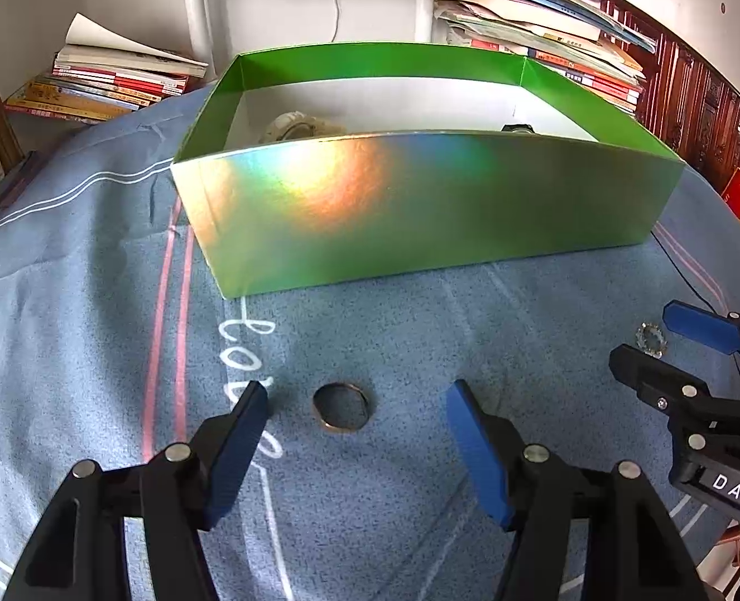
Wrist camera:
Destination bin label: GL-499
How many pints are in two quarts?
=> Four pints
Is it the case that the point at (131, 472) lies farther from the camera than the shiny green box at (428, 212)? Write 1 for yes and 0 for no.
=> 0
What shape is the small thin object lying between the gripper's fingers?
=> It is a round ring.
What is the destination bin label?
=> The destination bin label is GL-499.
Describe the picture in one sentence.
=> A black gripper with blue pads is over a blue cloth with a small ring on it, in front of a shiny green box, with stacks of books and papers behind.
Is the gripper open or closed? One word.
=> Open
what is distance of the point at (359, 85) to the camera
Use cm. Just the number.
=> 25.7
